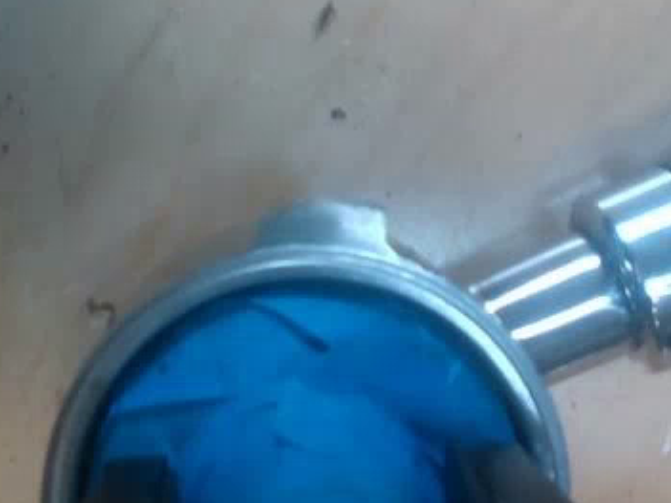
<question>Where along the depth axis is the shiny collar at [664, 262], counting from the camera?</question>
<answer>Approximately 134mm</answer>
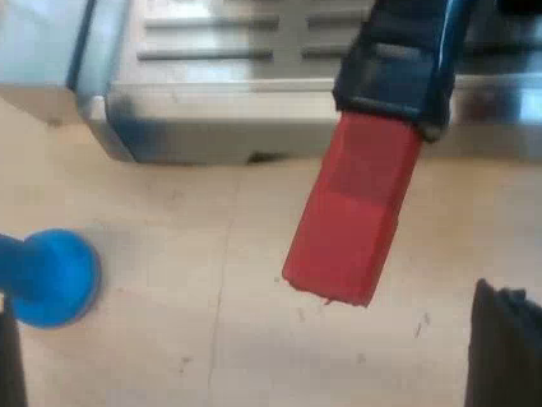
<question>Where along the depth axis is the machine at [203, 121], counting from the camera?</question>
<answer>Approximately 336mm</answer>
